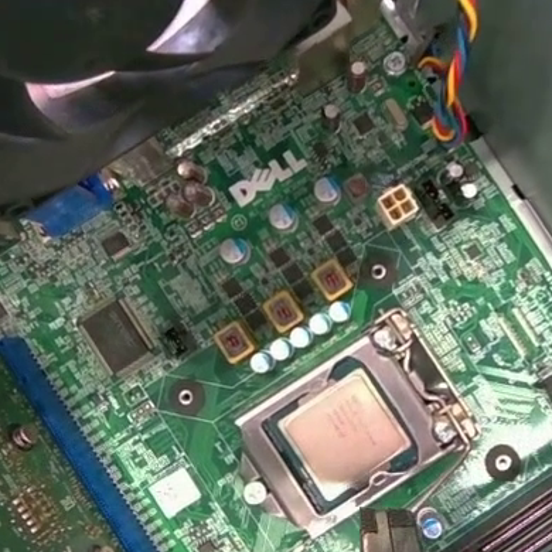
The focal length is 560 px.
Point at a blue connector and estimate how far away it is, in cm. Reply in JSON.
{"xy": [85, 200], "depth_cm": 17.4}
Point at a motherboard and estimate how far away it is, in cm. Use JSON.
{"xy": [302, 320], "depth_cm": 18.0}
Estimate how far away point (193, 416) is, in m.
0.184
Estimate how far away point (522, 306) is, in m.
0.189
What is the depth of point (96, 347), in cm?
18.3
